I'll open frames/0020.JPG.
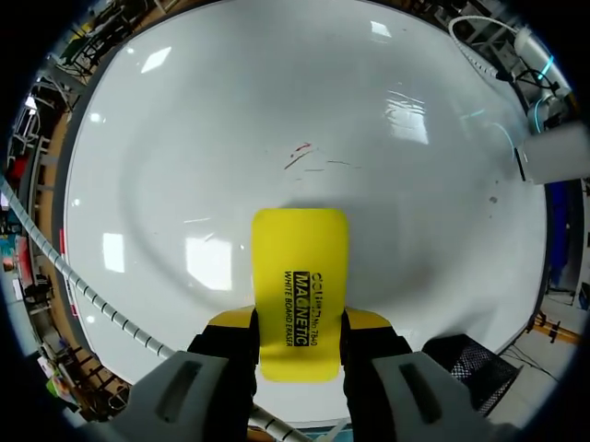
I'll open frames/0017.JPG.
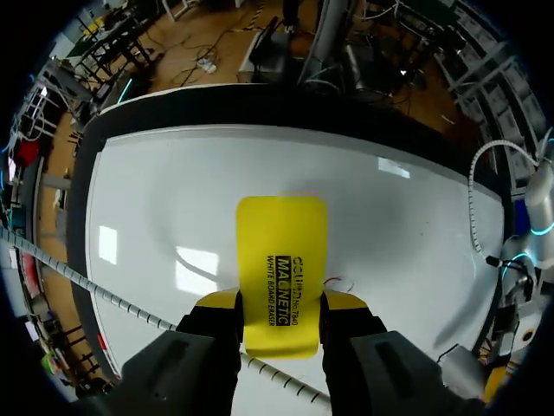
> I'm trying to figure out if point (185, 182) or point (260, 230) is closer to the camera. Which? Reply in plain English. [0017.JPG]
Should be point (260, 230).
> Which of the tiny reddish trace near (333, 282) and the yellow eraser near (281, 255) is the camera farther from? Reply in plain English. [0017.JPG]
It's the tiny reddish trace.
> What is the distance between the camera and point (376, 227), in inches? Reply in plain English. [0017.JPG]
Point (376, 227) sits about 6.9 inches away.
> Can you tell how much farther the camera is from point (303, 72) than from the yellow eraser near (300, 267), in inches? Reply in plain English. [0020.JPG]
1.5 inches behind.
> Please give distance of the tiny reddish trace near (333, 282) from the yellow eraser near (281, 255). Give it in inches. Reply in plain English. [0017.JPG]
It comes to 4.3 inches.
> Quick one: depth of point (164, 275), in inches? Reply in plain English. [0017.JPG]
6.6 inches or so.
